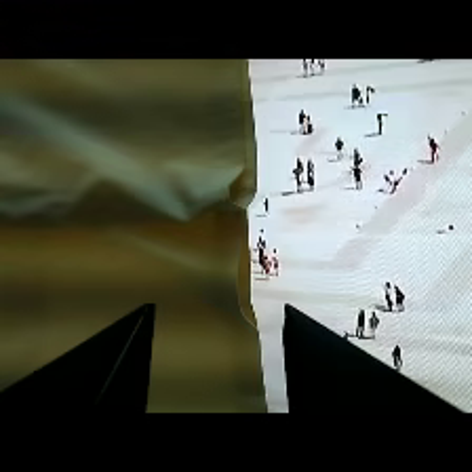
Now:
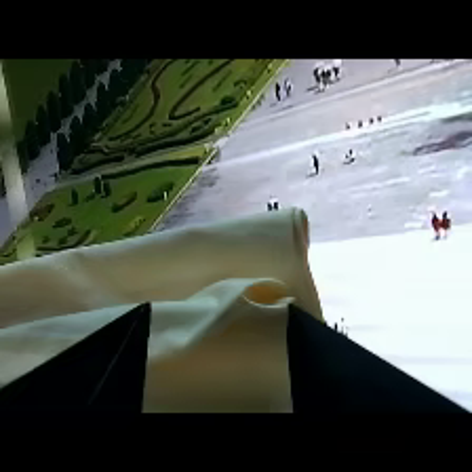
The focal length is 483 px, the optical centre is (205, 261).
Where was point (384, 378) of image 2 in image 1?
on the gripper
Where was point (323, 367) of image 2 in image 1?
on the gripper
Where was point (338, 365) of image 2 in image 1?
on the gripper
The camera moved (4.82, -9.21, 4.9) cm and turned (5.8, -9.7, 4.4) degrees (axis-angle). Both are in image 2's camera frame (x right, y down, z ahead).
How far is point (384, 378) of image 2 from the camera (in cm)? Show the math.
Same point in image 1: it moves with the camera, so can't triangulate
Depth by eye ~ 11.2 cm
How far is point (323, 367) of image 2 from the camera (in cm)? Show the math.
Same point in image 1: it moves with the camera, so can't triangulate
Depth by eye ~ 12.7 cm
